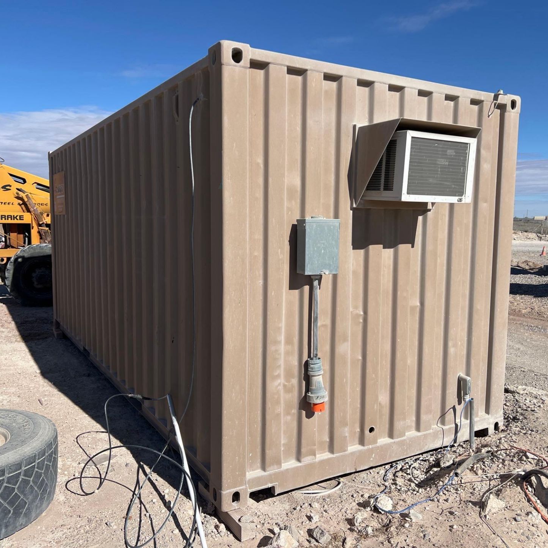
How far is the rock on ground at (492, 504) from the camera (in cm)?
335.2
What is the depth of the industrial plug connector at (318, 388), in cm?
347.1
